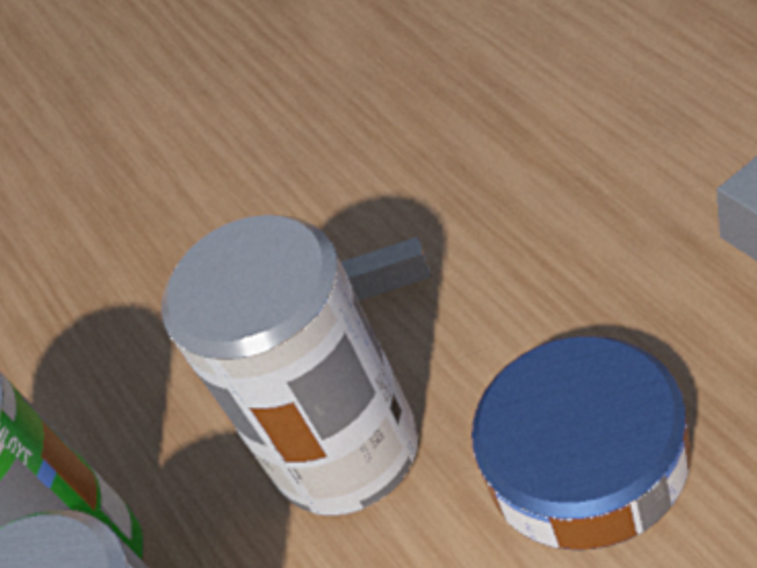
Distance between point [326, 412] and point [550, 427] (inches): 3.4
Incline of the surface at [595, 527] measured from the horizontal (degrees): 90
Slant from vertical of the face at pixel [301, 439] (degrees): 0
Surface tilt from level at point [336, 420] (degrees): 90
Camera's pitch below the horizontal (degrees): 47
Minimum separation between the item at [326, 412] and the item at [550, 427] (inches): 1.2
